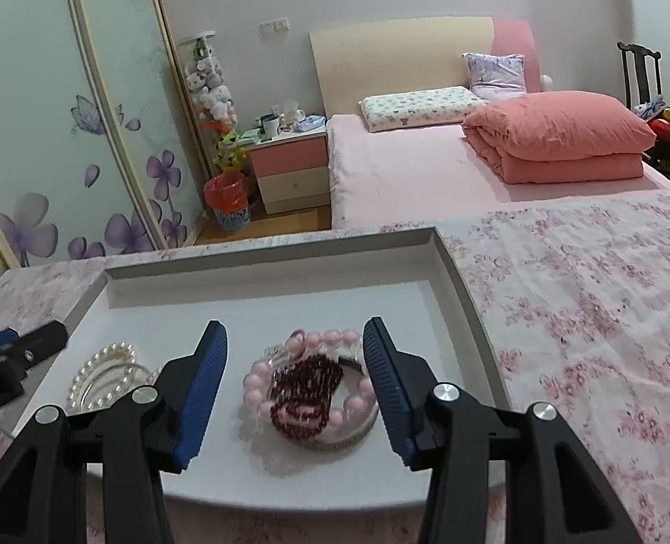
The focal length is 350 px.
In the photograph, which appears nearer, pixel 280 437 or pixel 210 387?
pixel 210 387

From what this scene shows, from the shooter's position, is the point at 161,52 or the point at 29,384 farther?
the point at 161,52

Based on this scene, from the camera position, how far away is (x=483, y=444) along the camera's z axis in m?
0.062

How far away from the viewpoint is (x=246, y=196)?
1944 mm

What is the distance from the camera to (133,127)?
1352 millimetres

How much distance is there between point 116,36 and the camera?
114.5cm

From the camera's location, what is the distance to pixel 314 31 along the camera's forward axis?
1701 millimetres

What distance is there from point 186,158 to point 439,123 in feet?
4.907

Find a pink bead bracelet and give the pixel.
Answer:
[253,395]

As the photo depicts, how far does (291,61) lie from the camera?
5.956ft

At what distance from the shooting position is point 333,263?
0.947 ft

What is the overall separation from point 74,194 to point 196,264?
1140mm

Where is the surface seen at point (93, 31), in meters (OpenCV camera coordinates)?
(-1.050, -1.059, 0.964)

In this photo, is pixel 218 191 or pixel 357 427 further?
pixel 218 191

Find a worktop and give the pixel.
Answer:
(605, 303)

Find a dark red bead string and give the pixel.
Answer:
[305,392]

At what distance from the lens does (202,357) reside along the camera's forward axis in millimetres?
92

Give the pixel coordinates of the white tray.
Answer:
(456,277)

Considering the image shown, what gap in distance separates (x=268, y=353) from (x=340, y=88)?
1996 millimetres

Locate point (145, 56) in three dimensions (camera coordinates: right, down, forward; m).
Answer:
(-1.025, -1.184, 1.420)

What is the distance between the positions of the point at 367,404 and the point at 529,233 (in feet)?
0.779
